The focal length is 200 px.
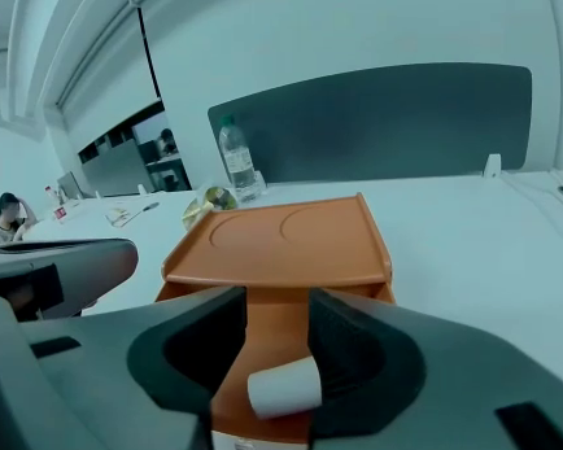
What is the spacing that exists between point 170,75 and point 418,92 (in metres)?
1.028

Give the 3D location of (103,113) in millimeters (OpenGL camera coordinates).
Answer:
(-1366, 801, -1017)

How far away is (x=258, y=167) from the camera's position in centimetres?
53.6

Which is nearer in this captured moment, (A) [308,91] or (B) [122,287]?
(B) [122,287]

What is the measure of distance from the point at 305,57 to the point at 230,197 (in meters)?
0.544

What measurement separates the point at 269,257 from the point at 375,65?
675mm

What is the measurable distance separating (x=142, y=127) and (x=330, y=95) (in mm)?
1440

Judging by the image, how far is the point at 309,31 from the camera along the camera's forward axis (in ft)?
1.536

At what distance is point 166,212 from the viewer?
58.7 cm

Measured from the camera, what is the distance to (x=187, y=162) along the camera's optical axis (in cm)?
99.0

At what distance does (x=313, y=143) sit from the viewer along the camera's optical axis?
44.7 cm

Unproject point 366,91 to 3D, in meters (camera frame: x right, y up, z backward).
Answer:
(0.183, 0.273, -0.338)

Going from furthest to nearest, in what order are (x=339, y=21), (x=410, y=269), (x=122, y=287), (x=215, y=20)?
(x=215, y=20), (x=339, y=21), (x=122, y=287), (x=410, y=269)

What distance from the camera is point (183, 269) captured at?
230 mm

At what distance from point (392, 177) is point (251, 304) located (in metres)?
0.425

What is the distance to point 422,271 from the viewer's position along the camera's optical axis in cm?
23.7

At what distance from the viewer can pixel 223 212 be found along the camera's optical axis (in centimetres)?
32.9

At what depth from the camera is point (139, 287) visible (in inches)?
12.67

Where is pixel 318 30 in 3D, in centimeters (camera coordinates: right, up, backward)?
(13.2, 63.0, -45.8)

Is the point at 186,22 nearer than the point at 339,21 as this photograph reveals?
No

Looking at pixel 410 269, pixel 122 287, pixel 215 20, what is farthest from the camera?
pixel 215 20

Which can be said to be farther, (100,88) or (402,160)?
(100,88)

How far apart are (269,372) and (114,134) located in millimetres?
1957
